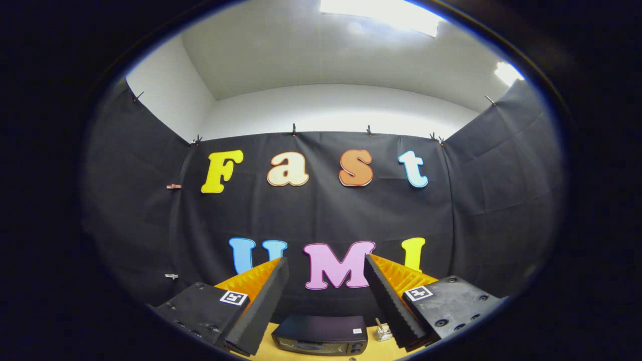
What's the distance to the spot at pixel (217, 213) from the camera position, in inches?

Approx. 30.8 in.

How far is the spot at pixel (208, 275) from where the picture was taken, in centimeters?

Approx. 62.3 cm.

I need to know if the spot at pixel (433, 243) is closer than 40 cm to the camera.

No.

